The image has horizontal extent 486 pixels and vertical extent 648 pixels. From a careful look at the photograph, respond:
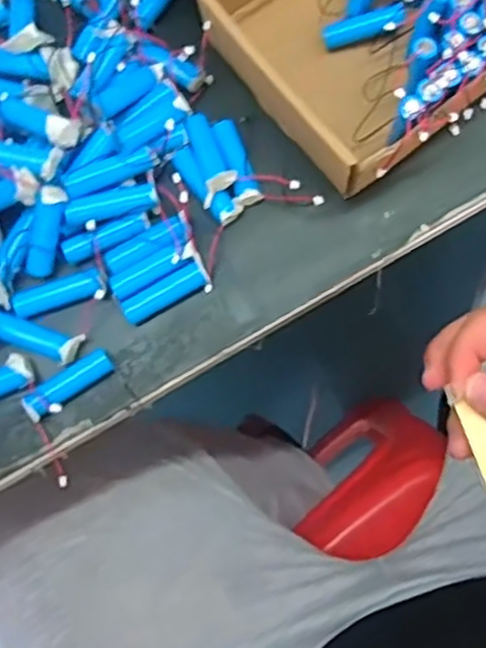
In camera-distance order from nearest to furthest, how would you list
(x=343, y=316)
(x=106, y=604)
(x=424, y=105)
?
(x=424, y=105) < (x=106, y=604) < (x=343, y=316)

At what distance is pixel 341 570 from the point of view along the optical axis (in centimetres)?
55.1

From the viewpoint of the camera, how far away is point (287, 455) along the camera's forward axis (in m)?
0.871

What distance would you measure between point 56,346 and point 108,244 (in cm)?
6.2

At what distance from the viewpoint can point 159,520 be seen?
1.804 ft

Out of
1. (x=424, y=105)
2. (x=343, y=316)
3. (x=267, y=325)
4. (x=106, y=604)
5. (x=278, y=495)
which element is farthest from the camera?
(x=343, y=316)

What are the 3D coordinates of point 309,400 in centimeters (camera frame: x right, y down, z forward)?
(10.1, 11.1, 108.2)

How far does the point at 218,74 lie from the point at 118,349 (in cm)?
17.7

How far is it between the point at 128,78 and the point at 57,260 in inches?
4.50

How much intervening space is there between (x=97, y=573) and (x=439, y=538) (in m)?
0.245

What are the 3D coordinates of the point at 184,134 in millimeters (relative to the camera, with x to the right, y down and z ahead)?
(-33, -111, 415)

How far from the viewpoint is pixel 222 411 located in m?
1.090

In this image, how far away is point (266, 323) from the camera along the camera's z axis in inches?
16.08

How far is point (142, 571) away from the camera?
1.747ft

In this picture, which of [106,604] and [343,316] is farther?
[343,316]

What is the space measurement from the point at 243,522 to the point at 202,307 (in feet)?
0.730

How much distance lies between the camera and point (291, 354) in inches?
41.85

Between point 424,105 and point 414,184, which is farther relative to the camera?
point 414,184

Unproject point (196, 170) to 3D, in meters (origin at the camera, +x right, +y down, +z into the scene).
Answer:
(-0.026, -0.088, 0.408)

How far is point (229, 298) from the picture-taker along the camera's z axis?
41.4 cm

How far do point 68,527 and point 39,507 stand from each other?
26mm

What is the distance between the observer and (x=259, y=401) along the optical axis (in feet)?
3.573
